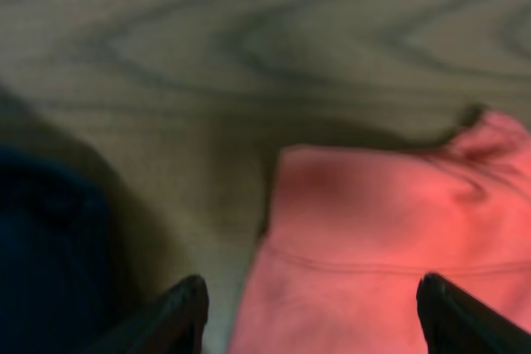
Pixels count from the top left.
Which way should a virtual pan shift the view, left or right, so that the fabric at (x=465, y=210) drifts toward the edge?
left
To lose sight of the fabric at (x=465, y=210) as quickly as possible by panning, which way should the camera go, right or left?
left
